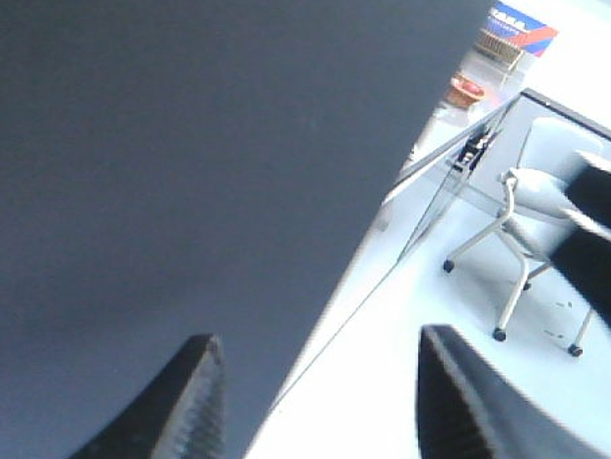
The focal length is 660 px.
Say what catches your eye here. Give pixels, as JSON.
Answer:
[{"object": "grey panel", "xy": [174, 141]}]

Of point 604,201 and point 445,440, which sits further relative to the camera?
point 604,201

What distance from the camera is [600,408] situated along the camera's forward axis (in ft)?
8.290

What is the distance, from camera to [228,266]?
47.9 centimetres

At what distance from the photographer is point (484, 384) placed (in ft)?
0.310

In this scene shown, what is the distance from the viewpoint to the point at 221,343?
0.528m

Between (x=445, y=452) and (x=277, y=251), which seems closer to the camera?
(x=445, y=452)

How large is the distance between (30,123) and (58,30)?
0.029 metres

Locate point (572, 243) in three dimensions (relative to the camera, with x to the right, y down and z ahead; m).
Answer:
(0.122, 0.006, 0.303)

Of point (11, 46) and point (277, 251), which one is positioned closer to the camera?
point (11, 46)

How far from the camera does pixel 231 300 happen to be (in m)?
0.517

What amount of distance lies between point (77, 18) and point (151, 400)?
120mm

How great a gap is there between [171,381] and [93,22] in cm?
12.0

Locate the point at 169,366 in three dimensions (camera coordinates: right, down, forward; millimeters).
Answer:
(-20, 20, 100)

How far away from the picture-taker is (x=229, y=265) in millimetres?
479

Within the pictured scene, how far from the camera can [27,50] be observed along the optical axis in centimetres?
16.8

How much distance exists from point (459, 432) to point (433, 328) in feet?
0.084

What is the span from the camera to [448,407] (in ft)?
0.321
